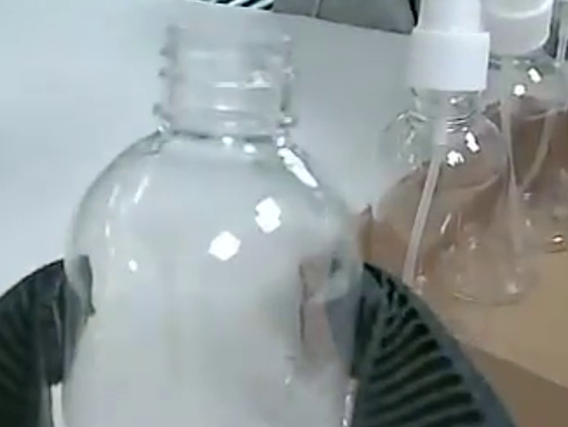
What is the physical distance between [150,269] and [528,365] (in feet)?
0.826

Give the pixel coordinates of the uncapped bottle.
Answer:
[218,185]

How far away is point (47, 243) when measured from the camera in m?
0.391

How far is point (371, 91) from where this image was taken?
51.0cm

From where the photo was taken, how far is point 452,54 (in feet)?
0.748

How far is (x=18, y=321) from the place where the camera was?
0.361 feet

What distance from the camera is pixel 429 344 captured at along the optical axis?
0.108 metres

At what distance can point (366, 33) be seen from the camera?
0.579 m

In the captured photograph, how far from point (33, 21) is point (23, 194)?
25.2 cm

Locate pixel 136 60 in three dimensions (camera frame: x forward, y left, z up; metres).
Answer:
(0.554, 0.105, 0.110)

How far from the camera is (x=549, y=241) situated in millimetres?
375

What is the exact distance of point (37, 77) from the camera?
1.774 feet

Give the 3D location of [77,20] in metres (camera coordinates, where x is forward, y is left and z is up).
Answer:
(0.620, 0.167, 0.157)

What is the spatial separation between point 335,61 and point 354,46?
2.9 centimetres

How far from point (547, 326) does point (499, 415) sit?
0.873 ft
